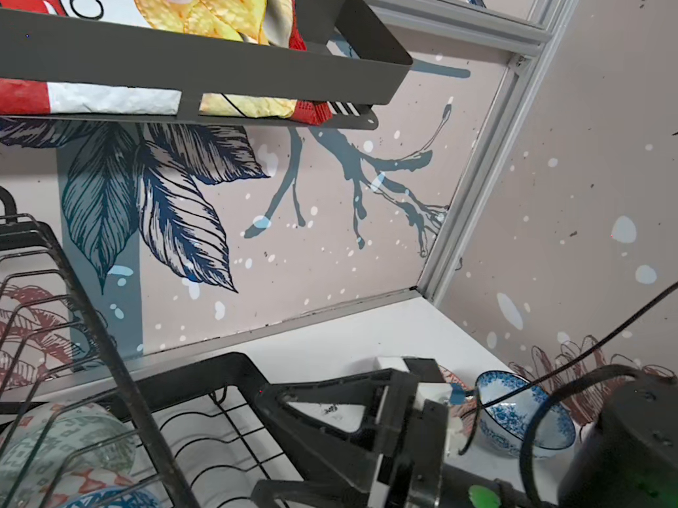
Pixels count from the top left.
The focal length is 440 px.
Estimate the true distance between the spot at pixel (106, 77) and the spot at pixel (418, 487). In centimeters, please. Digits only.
26.5
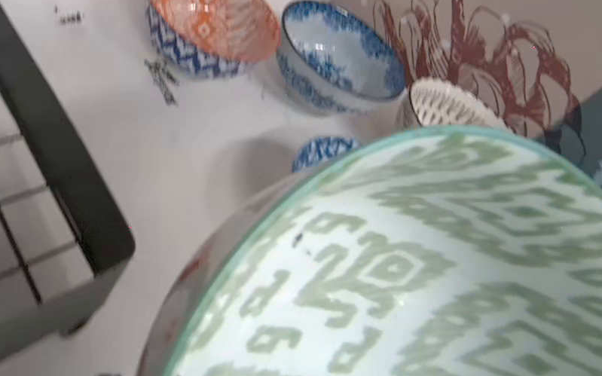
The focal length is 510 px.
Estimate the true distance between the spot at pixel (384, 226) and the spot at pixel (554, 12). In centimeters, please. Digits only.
51.9
